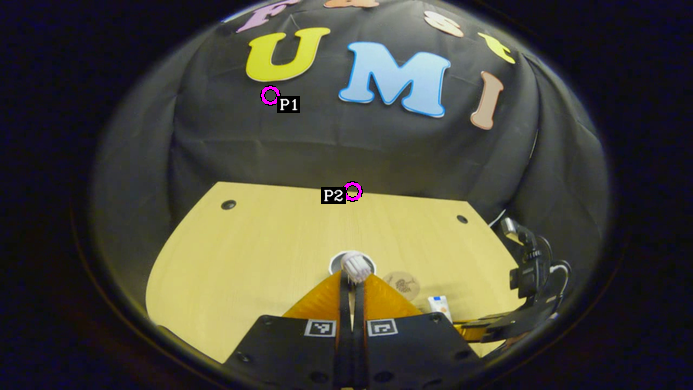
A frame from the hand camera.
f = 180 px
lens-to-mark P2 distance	73.4 centimeters
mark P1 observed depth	49.8 centimeters
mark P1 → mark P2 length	57.1 centimeters
